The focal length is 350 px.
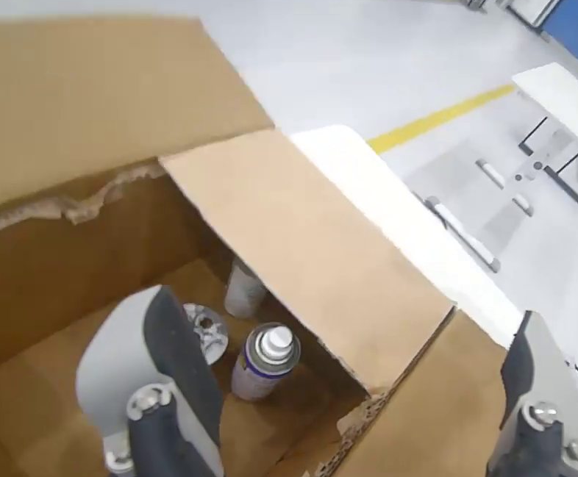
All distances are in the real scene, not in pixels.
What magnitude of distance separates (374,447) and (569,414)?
14.5 centimetres

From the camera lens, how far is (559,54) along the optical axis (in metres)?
4.309

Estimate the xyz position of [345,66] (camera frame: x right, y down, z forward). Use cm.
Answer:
(34.3, -103.5, 225.7)

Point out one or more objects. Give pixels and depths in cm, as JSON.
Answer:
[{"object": "spray can", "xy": [263, 367], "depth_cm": 26.8}]

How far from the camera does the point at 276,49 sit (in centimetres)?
208.6

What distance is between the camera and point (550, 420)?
0.067 meters

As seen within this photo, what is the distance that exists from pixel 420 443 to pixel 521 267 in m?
1.865

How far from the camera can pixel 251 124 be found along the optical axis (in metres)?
0.334

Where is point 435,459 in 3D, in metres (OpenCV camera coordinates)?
(0.089, 0.135, 0.186)

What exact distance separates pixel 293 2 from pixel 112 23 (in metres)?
2.596

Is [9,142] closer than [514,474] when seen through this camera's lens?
No

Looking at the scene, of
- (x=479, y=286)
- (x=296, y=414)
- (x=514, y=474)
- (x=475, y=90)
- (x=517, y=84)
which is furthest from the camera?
(x=475, y=90)

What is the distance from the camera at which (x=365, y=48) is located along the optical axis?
8.238 feet

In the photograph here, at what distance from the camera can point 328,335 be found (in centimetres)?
23.8

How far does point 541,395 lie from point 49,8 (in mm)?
2087

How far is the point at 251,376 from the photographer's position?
28.2 centimetres

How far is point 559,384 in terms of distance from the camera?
7.8 centimetres

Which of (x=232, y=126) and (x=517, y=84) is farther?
(x=517, y=84)
